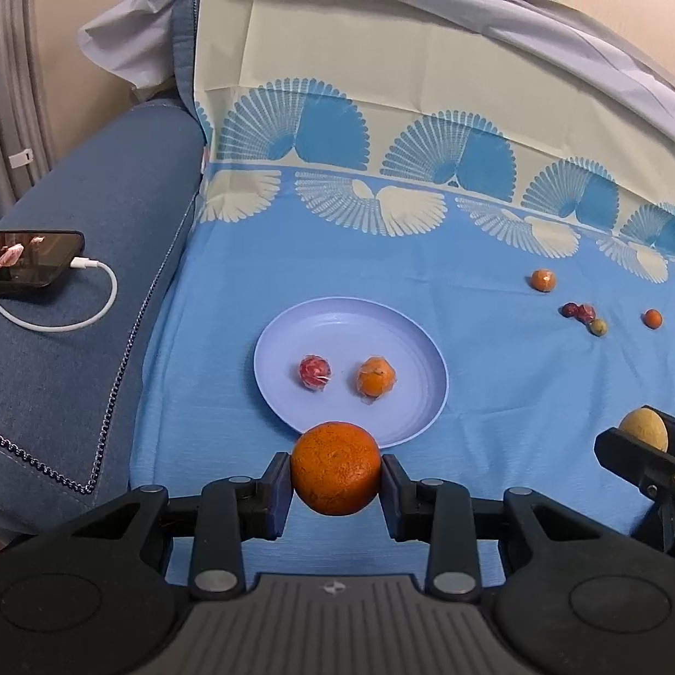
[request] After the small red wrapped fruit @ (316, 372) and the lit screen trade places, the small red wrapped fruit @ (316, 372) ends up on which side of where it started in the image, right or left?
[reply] left
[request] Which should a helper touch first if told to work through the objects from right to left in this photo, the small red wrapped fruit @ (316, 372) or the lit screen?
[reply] the small red wrapped fruit
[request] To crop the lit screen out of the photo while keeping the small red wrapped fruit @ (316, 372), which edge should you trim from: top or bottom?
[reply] top
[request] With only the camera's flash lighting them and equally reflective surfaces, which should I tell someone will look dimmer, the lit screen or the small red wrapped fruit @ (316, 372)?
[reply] the small red wrapped fruit
